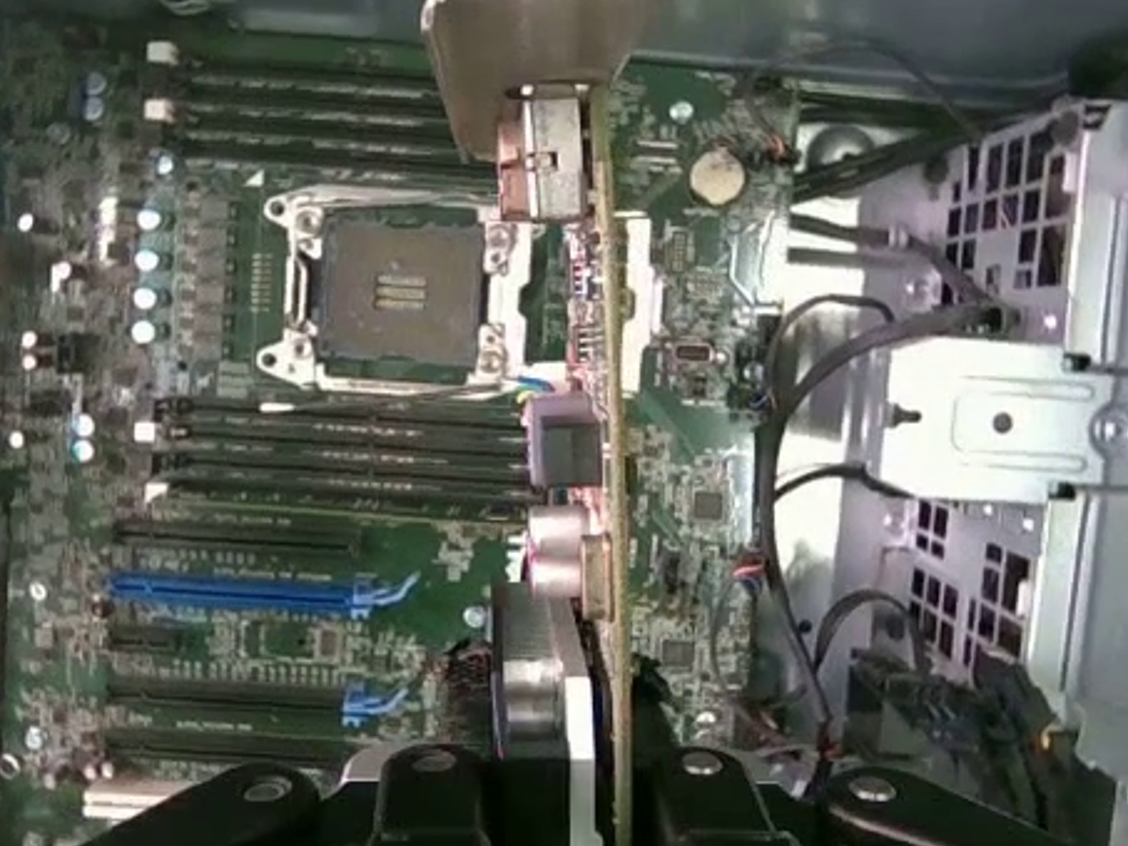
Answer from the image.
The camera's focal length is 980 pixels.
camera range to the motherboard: 363 mm
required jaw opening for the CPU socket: 85 mm
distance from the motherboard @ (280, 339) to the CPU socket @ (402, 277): 51 mm
